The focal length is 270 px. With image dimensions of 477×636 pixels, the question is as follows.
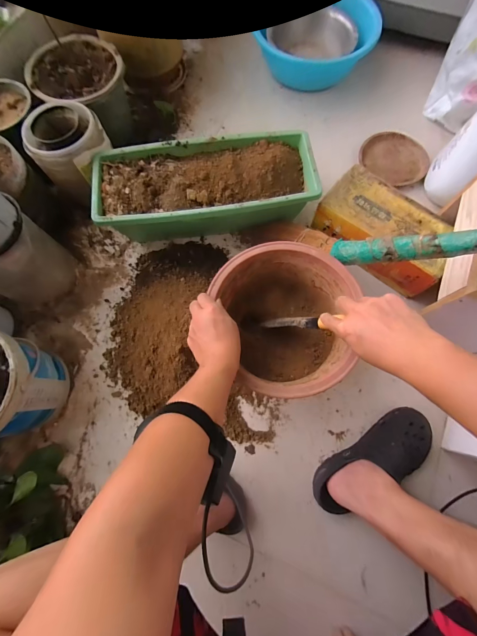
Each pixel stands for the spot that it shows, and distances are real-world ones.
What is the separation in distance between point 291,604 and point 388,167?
1.038 m

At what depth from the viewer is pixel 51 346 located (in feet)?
2.105

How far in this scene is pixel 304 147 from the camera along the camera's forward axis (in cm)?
61.6

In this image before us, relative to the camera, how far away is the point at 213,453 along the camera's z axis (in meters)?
0.290

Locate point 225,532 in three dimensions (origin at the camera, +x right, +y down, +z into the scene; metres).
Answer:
(-0.024, 0.399, 0.510)

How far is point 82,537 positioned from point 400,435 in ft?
1.811

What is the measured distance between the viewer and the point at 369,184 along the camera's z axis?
0.642m

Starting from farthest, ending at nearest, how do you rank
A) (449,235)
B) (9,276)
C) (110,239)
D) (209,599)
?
(110,239)
(9,276)
(209,599)
(449,235)

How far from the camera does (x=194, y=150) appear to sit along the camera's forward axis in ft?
2.081

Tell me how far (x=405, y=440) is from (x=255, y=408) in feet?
0.974

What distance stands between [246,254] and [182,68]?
2.576 ft

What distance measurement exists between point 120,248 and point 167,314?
10.74 inches

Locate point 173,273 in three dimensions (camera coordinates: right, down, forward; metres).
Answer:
(-0.161, -0.109, 0.678)

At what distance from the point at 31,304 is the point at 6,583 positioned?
0.576 meters

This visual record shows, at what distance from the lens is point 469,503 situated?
0.570 meters

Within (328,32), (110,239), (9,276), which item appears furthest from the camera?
(328,32)

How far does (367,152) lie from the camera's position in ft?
2.569

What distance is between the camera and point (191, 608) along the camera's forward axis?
1.111 feet

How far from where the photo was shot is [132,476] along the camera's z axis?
222 millimetres

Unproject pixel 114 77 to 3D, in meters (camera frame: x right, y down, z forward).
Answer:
(-0.287, -0.559, 0.637)

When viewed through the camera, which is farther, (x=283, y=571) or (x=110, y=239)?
(x=110, y=239)

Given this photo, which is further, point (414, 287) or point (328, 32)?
point (328, 32)

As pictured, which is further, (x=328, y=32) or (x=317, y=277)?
(x=328, y=32)
